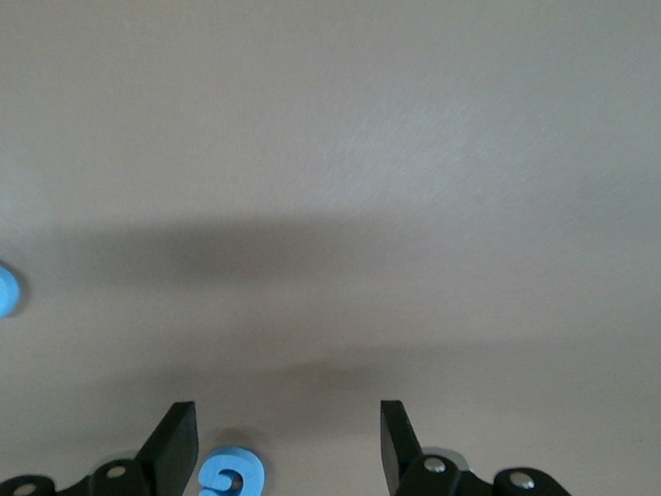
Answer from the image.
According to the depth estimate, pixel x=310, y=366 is 21 cm from the camera.
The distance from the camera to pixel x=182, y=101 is 20 cm.
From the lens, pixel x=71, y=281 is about 21 cm away.
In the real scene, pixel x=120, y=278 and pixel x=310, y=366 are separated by 10 cm, point to point.
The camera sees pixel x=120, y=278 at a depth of 21 cm.
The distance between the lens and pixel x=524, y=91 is 20 cm.
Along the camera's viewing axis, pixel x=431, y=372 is 21 cm out.
